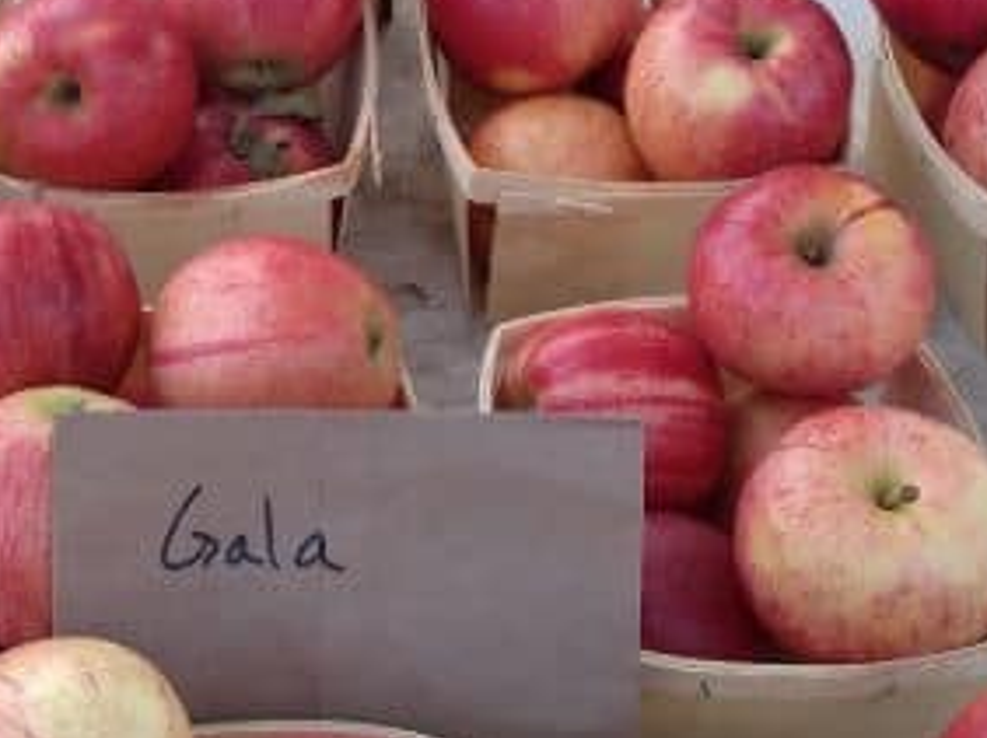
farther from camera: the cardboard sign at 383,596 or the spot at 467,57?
That's the spot at 467,57.
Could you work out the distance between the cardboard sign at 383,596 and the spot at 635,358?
Just about 12.9 cm.
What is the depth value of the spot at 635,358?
89.0 cm.
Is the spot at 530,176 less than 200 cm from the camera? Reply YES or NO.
YES
